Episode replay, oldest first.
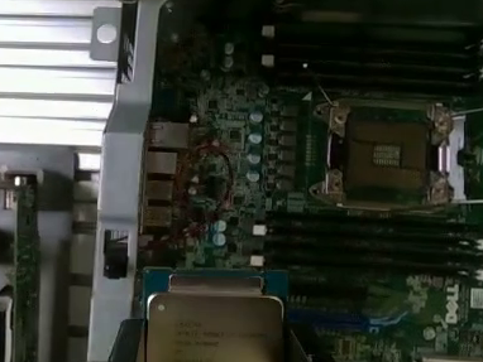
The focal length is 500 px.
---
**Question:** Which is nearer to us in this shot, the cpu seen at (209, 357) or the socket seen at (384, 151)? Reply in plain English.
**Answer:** In this photo, of the cpu seen at (209, 357) and the socket seen at (384, 151), the one closer to the camera is the cpu.

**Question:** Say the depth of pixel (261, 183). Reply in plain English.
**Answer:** Measured from the camera, pixel (261, 183) is 35.8 centimeters away.

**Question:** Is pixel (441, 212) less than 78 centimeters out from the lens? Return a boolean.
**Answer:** True

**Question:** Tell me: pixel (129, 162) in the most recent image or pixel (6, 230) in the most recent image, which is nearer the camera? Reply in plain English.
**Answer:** Looking at pixel (129, 162) in the most recent image and pixel (6, 230) in the most recent image, what sits nearer the lens is pixel (129, 162) in the most recent image.

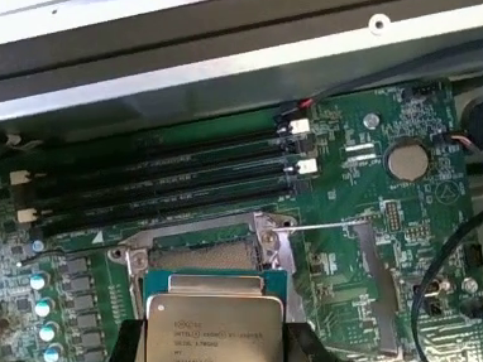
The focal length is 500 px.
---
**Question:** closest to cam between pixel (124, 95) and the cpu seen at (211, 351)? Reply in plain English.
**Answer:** When pixel (124, 95) and the cpu seen at (211, 351) are compared by distance to the camera, the closer is pixel (124, 95).

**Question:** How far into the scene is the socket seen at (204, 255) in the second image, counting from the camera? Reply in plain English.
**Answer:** The picture puts the socket seen at (204, 255) in the second image at a depth of 26.7 centimeters.

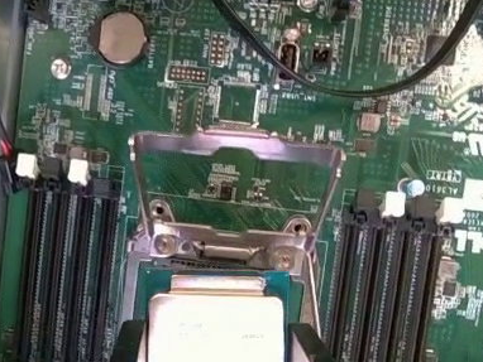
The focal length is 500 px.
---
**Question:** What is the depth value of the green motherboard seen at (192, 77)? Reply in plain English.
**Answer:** From the look of it, the green motherboard seen at (192, 77) is 20.0 centimeters from the camera.

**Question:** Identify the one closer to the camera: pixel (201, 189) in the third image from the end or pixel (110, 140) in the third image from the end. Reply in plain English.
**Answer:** Weighing pixel (201, 189) in the third image from the end against pixel (110, 140) in the third image from the end for camera distance, the nearer is pixel (110, 140) in the third image from the end.

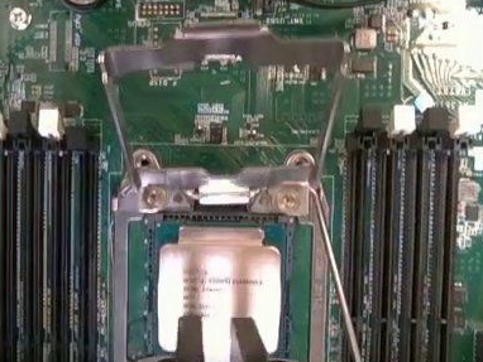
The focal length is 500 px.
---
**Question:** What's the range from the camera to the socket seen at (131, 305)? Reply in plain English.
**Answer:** The estimated depth of the socket seen at (131, 305) from the camera is 17.6 centimeters.

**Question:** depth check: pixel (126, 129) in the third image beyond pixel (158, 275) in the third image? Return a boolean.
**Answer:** True

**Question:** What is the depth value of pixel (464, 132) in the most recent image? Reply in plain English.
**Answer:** Pixel (464, 132) in the most recent image lies at roughly 17.0 centimeters from the camera.

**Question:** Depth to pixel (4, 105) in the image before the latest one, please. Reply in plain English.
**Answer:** Pixel (4, 105) in the image before the latest one lies at roughly 19.1 centimeters from the camera.

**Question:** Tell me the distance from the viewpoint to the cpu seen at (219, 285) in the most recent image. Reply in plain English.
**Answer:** Measured from the camera, the cpu seen at (219, 285) in the most recent image is 17.4 centimeters away.

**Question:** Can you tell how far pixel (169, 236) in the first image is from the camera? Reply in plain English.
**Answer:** The estimated depth of pixel (169, 236) in the first image from the camera is 34.4 centimeters.

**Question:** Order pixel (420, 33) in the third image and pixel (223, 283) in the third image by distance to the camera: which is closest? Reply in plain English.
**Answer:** From the camera's viewpoint, the closer of pixel (420, 33) in the third image and pixel (223, 283) in the third image is pixel (223, 283) in the third image.

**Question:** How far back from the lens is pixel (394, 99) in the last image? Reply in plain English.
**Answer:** From the look of it, pixel (394, 99) in the last image is 18.5 centimeters from the camera.

